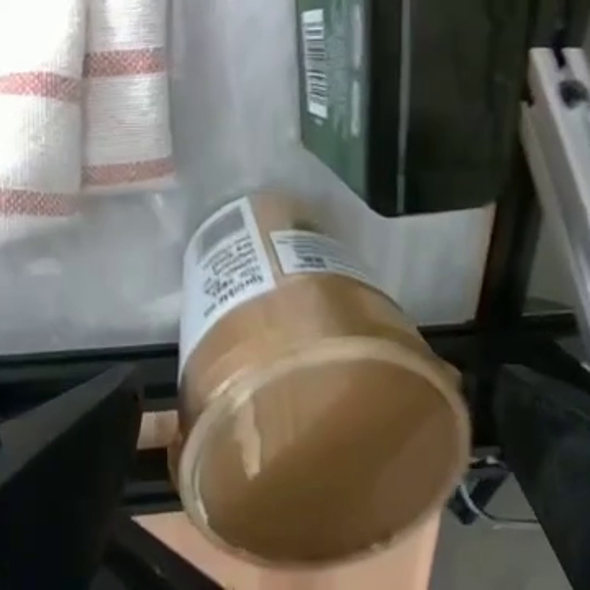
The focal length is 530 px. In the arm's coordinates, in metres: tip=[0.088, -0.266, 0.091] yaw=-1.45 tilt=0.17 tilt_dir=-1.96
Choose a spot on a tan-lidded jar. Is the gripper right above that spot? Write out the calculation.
Tan-lidded jar: pixel (325, 417)
Going straight down, the gripper lands at: (324, 392)
Error right in the picture ≈ 0.000 m
Error up in the picture ≈ -0.003 m
Picture right, in the arm's axes = (cos(yaw), sin(yaw)) = (cos(-1.45), sin(-1.45)) = (0.121, -0.993)
Picture up, in the arm's axes = (-sin(yaw), cos(yaw)) = (0.993, 0.121)
Move = error right × picture right + error up × picture up = 0.000 × (0.121, -0.993) + (-0.003) × (0.993, 0.121) = (-0.003, 0.000) m
Target = tip + move = (0.088, -0.266) + (-0.003, 0.000) = (0.085, -0.266) m
Length of the move = √((-0.003)² + 0.000²) = 0.003 m
Lined up (within 0.02 m)? 0.003 < 0.02, so yes
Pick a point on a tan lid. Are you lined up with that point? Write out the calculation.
Tan lid: pixel (325, 458)
Going straight down, the gripper lands at: (324, 392)
Error right in the picture ≈ 0.000 m
Error up in the picture ≈ -0.014 m
Picture right, in the arm's axes = (cos(yaw), sin(yaw)) = (cos(-1.45), sin(-1.45)) = (0.121, -0.993)
Picture up, in the arm's axes = (-sin(yaw), cos(yaw)) = (0.993, 0.121)
Move = error right × picture right + error up × picture up = 0.000 × (0.121, -0.993) + (-0.014) × (0.993, 0.121) = (-0.014, -0.002) m
Target = tip + move = (0.088, -0.266) + (-0.014, -0.002) = (0.074, -0.268) m
Length of the move = √((-0.014)² + (-0.002)²) = 0.014 m
Lined up (within 0.02 m)? 0.014 < 0.02, so yes
